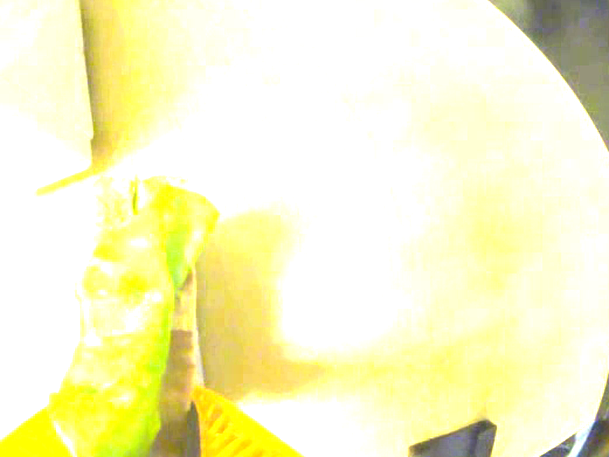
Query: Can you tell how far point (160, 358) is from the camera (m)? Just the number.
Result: 0.091
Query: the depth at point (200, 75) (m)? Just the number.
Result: 0.254
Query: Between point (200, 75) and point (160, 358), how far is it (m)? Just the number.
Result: 0.239
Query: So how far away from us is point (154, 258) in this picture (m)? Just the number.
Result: 0.101
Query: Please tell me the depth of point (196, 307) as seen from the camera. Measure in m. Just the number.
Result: 0.213
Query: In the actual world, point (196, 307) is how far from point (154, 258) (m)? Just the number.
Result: 0.123
